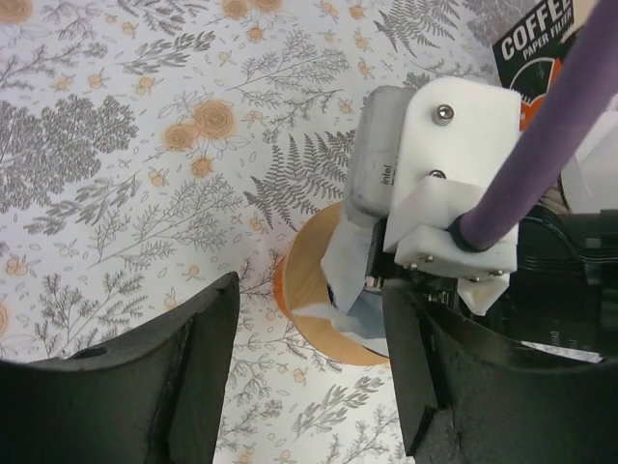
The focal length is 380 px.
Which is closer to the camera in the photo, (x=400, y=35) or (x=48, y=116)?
(x=48, y=116)

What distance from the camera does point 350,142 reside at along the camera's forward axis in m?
0.45

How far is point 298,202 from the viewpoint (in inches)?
16.41

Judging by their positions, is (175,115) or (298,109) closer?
(175,115)

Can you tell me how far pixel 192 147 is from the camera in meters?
0.40

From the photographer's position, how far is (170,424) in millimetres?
78

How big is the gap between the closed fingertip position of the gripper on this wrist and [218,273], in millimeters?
252

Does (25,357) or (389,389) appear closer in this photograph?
(25,357)

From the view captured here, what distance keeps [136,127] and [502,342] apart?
15.59 inches

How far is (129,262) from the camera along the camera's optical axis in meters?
0.36

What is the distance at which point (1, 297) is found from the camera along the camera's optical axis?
0.33m

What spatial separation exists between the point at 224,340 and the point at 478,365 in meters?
0.08

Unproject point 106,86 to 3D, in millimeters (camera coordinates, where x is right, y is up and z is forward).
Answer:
(-211, 149, 381)

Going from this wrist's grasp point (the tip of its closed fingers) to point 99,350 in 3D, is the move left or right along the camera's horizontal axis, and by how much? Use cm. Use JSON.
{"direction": "left", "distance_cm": 4.2}

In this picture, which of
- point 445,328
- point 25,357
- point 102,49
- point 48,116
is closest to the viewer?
point 445,328

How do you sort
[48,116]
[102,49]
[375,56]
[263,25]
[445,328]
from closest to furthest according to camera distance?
[445,328] → [48,116] → [102,49] → [263,25] → [375,56]

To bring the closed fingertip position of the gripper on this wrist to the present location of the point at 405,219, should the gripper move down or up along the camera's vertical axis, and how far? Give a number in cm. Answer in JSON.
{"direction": "up", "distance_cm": 2.3}

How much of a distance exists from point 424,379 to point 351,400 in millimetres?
334

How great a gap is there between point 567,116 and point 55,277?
1.316 feet

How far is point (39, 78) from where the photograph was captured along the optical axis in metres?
0.36

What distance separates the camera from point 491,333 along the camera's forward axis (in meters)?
0.09

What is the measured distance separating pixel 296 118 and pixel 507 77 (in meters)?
0.31

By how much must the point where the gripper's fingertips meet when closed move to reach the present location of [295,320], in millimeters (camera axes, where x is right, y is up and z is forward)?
(-11, -39, 104)

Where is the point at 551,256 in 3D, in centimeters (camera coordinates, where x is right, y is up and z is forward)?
(8.9, -0.9, 14.0)

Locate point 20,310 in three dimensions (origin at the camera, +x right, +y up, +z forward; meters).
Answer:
(-0.259, -0.068, 0.330)

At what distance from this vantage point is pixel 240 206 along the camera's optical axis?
0.40 metres
